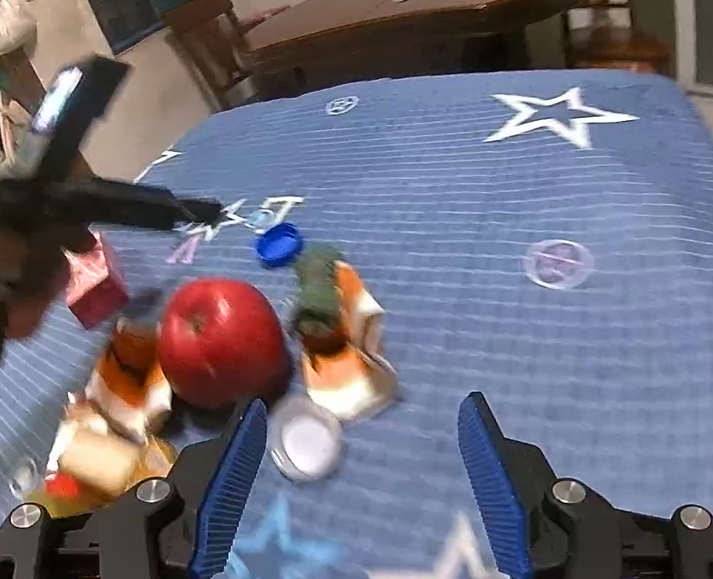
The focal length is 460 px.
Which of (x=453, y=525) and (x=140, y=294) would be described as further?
(x=140, y=294)

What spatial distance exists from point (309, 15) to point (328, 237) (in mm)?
1186

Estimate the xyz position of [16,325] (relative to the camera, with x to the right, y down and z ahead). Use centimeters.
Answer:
(-21.8, 2.3, 23.1)

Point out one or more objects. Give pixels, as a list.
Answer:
- clear lid [305,442]

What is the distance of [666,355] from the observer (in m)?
0.202

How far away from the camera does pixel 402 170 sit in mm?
408

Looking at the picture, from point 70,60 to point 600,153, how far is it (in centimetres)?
165.9

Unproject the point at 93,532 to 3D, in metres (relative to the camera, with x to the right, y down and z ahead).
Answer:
(-0.048, 0.045, 0.064)

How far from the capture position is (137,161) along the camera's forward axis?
1.566 metres

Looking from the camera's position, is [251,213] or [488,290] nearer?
[488,290]

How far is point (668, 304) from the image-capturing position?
0.222 m

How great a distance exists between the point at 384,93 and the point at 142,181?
14.79 inches

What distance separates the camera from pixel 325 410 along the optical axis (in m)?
0.242

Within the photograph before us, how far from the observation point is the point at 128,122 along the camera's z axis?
59.28 inches

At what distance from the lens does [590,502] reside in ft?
0.216

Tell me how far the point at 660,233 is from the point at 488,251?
12.5 centimetres

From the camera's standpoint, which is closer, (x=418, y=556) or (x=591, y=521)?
(x=591, y=521)

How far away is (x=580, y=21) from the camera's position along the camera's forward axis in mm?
1598
